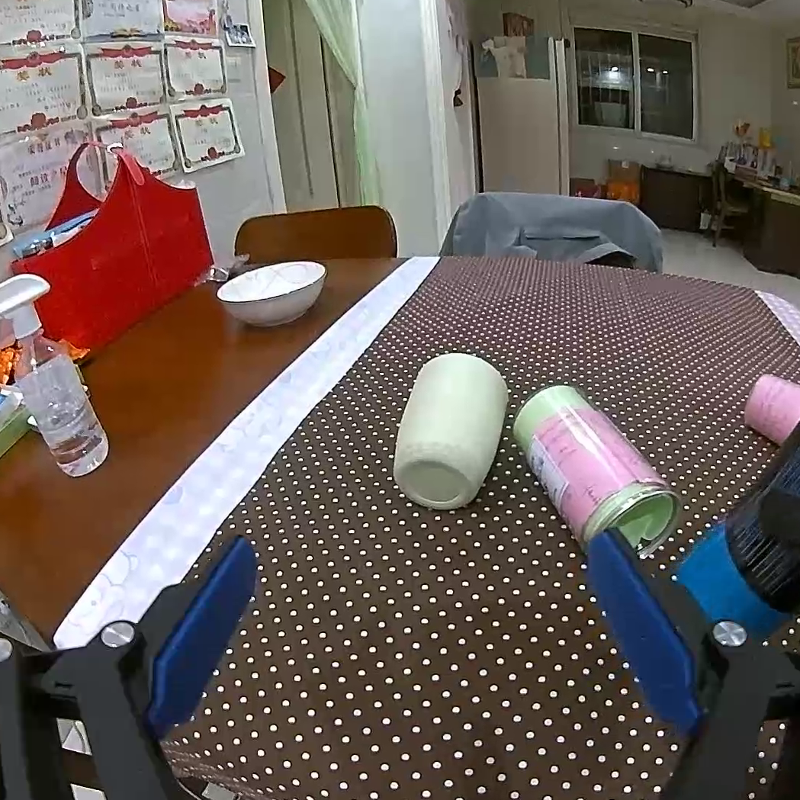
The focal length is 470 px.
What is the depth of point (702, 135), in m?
3.62
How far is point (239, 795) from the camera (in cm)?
18.3
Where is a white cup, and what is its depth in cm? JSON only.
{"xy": [452, 421], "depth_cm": 32.1}
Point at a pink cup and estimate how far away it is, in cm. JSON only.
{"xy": [779, 404], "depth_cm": 33.5}
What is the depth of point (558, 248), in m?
0.98
